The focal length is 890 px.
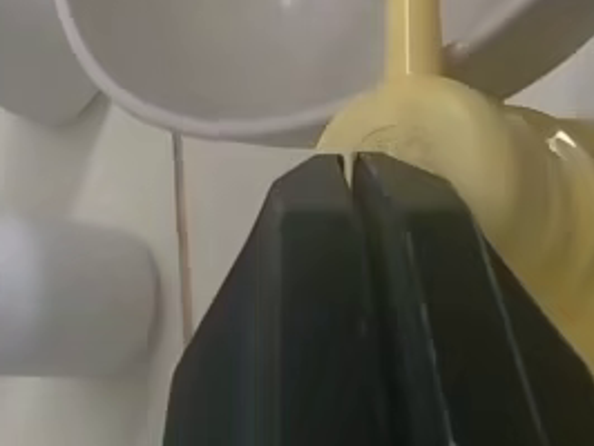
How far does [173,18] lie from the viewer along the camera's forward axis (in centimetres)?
18.1

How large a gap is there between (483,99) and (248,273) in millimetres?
41

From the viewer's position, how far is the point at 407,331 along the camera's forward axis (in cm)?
6.6

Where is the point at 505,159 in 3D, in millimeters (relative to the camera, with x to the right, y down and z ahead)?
(22, -7, 95)

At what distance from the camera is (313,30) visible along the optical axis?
179 millimetres

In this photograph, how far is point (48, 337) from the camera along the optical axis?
320mm

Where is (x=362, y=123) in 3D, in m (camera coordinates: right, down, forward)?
(0.008, -0.012, 0.105)

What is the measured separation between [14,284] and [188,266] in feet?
0.241

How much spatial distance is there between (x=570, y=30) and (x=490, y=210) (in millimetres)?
42

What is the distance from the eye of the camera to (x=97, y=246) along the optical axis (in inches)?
13.52

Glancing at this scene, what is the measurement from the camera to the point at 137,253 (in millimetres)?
360

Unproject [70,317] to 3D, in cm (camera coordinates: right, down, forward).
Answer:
(-8.2, 3.4, 32.5)

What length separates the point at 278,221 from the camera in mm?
74

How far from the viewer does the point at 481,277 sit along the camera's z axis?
7.0 centimetres

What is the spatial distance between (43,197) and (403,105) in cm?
34.4

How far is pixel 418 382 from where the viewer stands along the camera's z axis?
0.063 m
